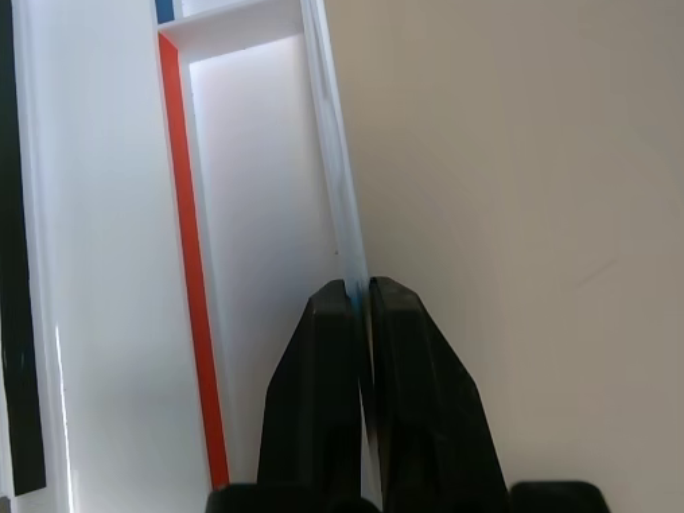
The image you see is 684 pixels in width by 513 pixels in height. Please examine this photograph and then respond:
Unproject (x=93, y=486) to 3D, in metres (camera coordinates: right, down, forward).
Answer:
(-0.061, 0.056, 0.125)

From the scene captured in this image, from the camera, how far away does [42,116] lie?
14.3 cm

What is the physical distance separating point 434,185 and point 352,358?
0.219 ft

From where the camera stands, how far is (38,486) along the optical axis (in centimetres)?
12.3

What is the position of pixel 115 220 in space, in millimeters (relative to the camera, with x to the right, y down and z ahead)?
(-60, -10, 138)

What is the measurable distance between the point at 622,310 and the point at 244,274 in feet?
0.304

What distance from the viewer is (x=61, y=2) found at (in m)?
0.145

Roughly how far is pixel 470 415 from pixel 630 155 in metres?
0.093

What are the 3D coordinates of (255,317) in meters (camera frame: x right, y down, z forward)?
(-0.022, 0.015, 0.130)

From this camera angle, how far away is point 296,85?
0.459ft

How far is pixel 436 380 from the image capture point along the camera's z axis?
0.272ft

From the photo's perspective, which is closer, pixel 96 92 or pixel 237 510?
pixel 237 510

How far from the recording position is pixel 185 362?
0.129m

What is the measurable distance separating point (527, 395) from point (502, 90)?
0.079 meters

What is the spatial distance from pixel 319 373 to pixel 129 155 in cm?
8.9

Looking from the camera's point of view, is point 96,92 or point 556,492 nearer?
point 556,492

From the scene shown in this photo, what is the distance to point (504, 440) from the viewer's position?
12.6 cm

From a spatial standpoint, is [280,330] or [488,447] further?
[280,330]

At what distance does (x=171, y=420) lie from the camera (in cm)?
12.7

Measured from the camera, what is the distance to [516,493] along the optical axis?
6.5 centimetres

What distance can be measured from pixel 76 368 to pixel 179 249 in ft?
0.131
